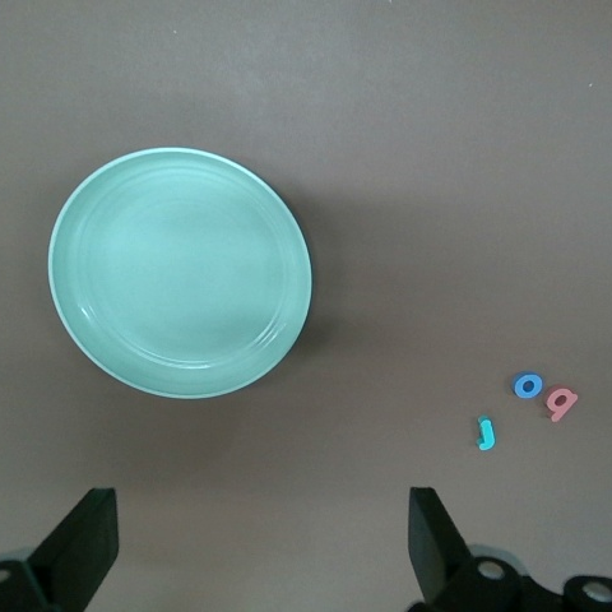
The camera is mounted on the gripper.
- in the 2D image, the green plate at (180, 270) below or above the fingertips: above
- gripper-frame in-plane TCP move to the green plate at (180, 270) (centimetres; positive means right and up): [-8, 7]
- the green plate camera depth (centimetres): 39
